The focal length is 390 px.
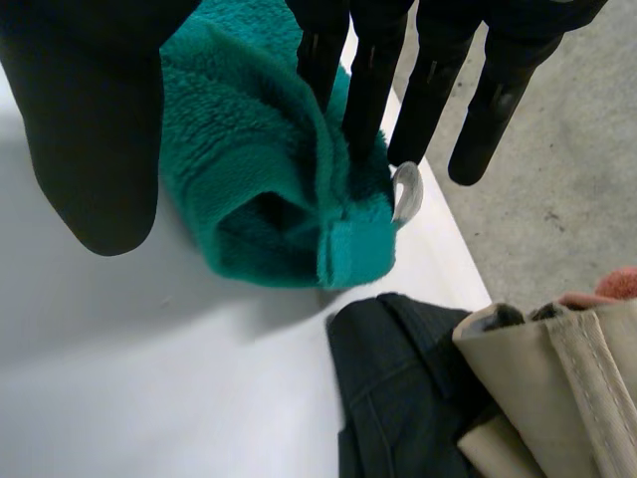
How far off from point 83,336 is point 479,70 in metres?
0.531

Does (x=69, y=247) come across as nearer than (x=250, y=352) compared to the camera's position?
Yes

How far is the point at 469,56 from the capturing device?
498mm

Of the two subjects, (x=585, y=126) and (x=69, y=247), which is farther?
(x=585, y=126)

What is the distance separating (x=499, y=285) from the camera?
1.684 feet

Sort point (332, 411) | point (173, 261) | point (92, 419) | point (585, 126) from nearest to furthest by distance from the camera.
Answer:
point (92, 419)
point (173, 261)
point (332, 411)
point (585, 126)

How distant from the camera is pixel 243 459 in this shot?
123 millimetres

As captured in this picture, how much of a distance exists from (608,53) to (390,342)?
460 millimetres

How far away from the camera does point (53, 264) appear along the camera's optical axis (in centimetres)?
10.1

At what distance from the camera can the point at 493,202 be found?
504 millimetres

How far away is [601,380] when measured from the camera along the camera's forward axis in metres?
0.104

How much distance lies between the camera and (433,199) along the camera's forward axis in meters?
0.472

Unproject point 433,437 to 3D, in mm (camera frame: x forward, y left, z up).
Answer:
(139, -42, -72)

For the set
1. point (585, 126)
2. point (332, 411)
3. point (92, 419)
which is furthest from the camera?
point (585, 126)

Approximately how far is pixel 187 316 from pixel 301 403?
0.059m

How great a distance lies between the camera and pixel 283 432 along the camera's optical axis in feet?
0.458

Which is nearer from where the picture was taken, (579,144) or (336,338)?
(336,338)

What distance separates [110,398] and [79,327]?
0.020m

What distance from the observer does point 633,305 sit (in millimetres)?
108

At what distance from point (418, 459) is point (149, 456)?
8.8 cm

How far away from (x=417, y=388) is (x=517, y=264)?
0.411 meters

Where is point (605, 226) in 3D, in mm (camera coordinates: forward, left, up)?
(447, -334, 11)

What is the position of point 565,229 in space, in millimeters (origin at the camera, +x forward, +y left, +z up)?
(467, -301, 7)
